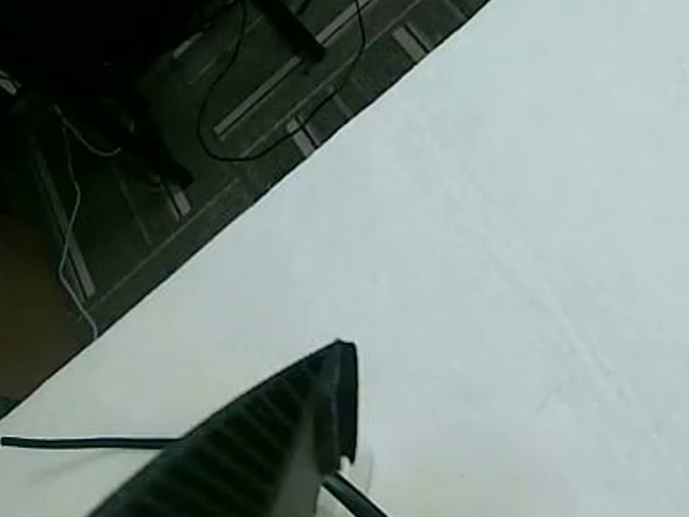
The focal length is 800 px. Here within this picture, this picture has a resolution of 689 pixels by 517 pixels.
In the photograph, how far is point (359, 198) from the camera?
364mm

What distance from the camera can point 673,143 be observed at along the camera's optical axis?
0.30 metres

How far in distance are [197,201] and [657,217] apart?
4.251 feet

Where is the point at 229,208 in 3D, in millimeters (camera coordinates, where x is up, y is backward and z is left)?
(90, -1472, 207)

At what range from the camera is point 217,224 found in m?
1.48

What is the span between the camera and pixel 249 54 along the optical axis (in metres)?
1.58

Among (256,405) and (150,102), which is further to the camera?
(150,102)

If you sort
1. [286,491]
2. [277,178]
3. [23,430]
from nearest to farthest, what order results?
[286,491] → [23,430] → [277,178]

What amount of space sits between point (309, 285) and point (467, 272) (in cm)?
7.7

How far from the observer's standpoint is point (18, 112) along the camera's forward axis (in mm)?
1867

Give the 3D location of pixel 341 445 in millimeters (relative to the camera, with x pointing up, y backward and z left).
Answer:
(-31, -132, 0)

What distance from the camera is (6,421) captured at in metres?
0.43

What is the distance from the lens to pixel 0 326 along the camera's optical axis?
139.5cm

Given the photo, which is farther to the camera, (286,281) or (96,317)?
(96,317)

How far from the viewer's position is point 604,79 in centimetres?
32.1

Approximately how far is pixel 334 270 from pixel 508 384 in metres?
0.10

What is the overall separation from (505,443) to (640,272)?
0.264ft

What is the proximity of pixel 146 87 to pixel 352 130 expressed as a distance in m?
1.41

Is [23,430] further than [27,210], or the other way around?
[27,210]

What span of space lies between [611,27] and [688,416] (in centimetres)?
16.2

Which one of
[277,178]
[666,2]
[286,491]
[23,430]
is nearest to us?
[286,491]

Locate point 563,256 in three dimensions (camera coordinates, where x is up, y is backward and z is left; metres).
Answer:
(0.001, -0.305, -0.085)

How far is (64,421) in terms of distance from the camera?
412 mm
